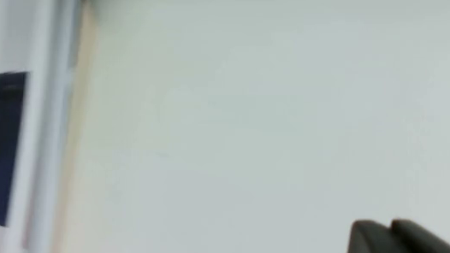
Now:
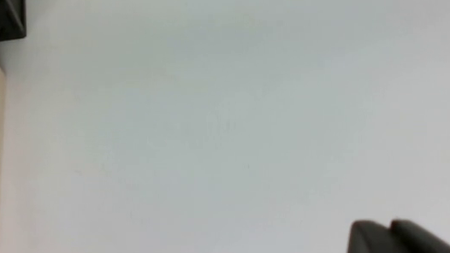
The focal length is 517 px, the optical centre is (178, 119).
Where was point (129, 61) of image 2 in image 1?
[244, 30]
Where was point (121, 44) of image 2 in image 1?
[236, 8]
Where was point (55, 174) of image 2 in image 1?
[141, 155]
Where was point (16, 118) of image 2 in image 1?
[104, 79]
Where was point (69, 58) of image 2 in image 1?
[173, 16]
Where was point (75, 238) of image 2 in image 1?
[155, 233]
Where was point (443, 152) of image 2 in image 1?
out of view
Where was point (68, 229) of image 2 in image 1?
[148, 221]
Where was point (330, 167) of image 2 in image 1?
out of view
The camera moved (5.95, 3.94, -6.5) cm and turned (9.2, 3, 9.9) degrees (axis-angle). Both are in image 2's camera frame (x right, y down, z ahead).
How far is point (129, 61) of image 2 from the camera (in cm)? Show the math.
Same point in image 1: (244, 30)
Lens distortion: small
Without the rotation = (244, 30) rotated by (-9.2, -3, -9.9) degrees = (207, 106)
Parallax in x = 207 - 129 = 78 px
Pixels from centre = 207 - 178 = 29 px
Depth = (focal length · move right - pixels from centre · move ahead) / parallax = (517 · 5.95 - 29 · (-6.5)) / 78 = (3076.15 - (-188.5)) / 78 = 3264.65 / 78 = 41.9 cm
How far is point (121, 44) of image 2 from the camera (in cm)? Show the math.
Same point in image 1: (236, 8)
Lens distortion: small
Without the rotation = (236, 8) rotated by (-9.2, -3, -9.9) degrees = (195, 87)
Parallax in x = 195 - 121 = 74 px
Pixels from centre = 195 - 178 = 17 px
Depth = (focal length · move right - pixels from centre · move ahead) / parallax = (517 · 5.95 - 17 · (-6.5)) / 74 = (3076.15 - (-110.5)) / 74 = 3186.65 / 74 = 43.1 cm
